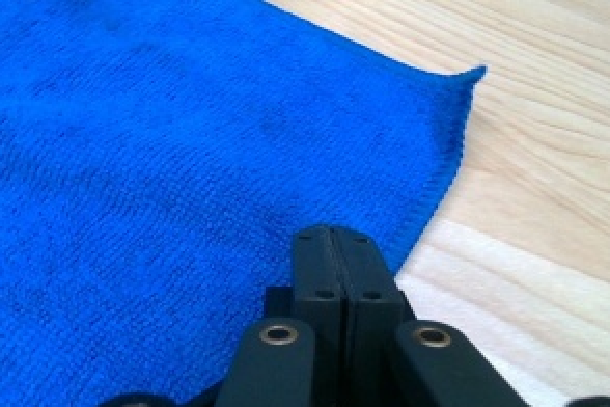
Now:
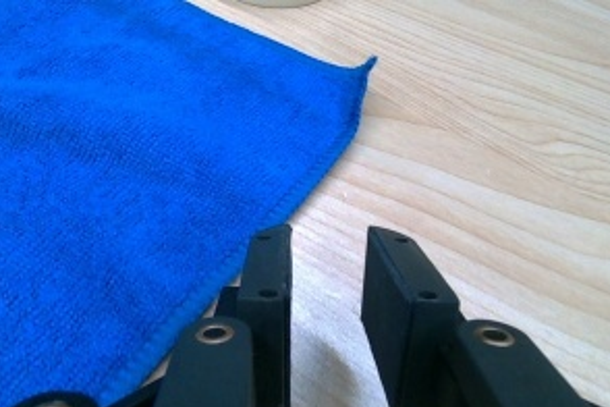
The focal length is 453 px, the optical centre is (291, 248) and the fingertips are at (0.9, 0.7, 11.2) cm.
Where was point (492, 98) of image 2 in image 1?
[553, 124]
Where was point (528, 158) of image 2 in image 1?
[600, 214]
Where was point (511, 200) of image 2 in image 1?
[578, 278]
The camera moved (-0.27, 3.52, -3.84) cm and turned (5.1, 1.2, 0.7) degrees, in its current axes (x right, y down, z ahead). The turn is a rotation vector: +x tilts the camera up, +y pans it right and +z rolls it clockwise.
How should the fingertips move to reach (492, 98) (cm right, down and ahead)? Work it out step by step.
Match in image 1: (553, 124)
Lens distortion: small
Without the rotation = (553, 124) rotated by (-5.1, -1.2, -0.7) degrees = (534, 165)
Disparity in y = 165 - 98 = 67 px
Pixels from centre = 165 - 248 = -83 px
Depth = (focal length * move down - pixels from centre * move ahead) / disparity = (453 * 3.52 - (-83) * (-3.84)) / 67 = (1594.56 - 318.72) / 67 = 1275.84 / 67 = 19.0 cm
Right of the camera = (x - centre x) * depth / focal length = (492 - 291) * 19.0 / 453 = 8.4 cm
Down from the camera = (y - centre y) * depth / focal length = (98 - 248) * 19.0 / 453 = -6.3 cm
From the fingertips = (right, down, depth) - fingertips = (8.4, -6.3, 19.0) - (0.9, 0.7, 11.2) = (7.5, -7.0, 7.8) cm
Between the fingers? no
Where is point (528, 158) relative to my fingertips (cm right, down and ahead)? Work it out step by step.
Match in image 1: (600, 214)
Lens distortion: small
Without the rotation = (600, 214) rotated by (-5.1, -1.2, -0.7) degrees = (585, 251)
Disparity in y = 251 - 158 = 93 px
Pixels from centre = 251 - 248 = 3 px
Depth = (focal length * move down - pixels from centre * move ahead) / disparity = (453 * 3.52 - 3 * (-3.84)) / 93 = (1594.56 - (-11.52)) / 93 = 1606.08 / 93 = 17.3 cm
Right of the camera = (x - centre x) * depth / focal length = (528 - 291) * 17.3 / 453 = 9.1 cm
Down from the camera = (y - centre y) * depth / focal length = (158 - 248) * 17.3 / 453 = -3.4 cm
From the fingertips = (right, down, depth) - fingertips = (9.1, -3.4, 17.3) - (0.9, 0.7, 11.2) = (8.2, -4.1, 6.1) cm
Between the fingers? no
